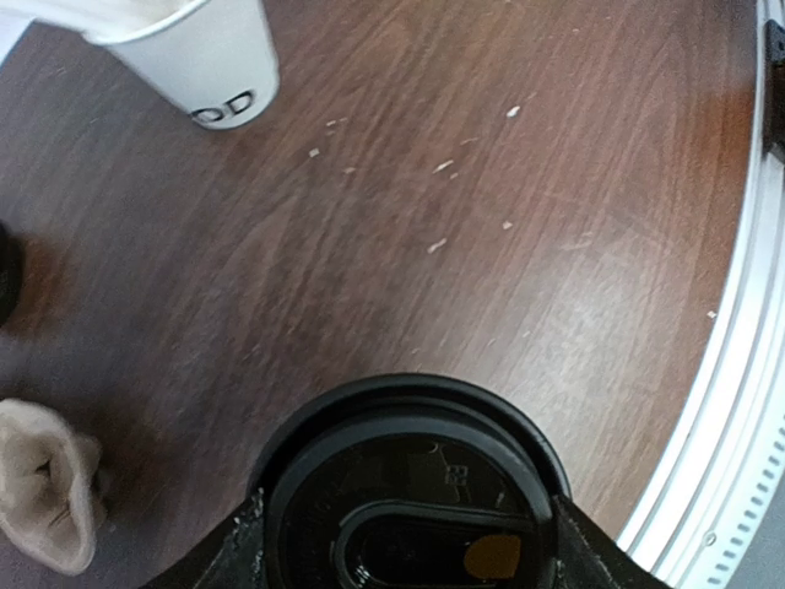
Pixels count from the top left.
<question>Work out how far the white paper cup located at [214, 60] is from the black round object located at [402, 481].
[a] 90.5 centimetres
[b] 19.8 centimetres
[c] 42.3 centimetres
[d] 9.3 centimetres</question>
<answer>b</answer>
